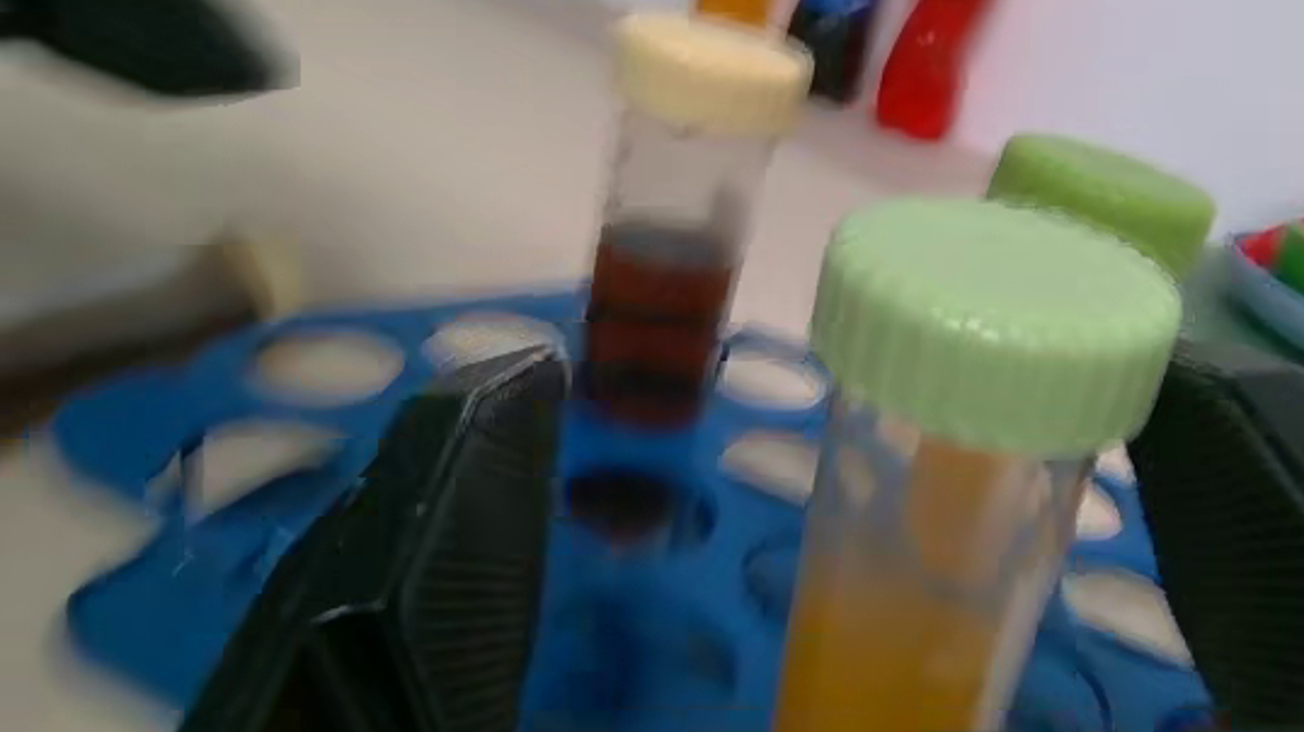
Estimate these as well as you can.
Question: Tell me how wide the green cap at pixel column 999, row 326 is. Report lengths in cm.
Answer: 3.1cm

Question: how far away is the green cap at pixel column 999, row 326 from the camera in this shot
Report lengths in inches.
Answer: 3.1in

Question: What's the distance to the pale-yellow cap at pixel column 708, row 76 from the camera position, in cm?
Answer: 15.0cm

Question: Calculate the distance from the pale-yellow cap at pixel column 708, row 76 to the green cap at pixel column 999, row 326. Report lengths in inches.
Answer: 3.4in

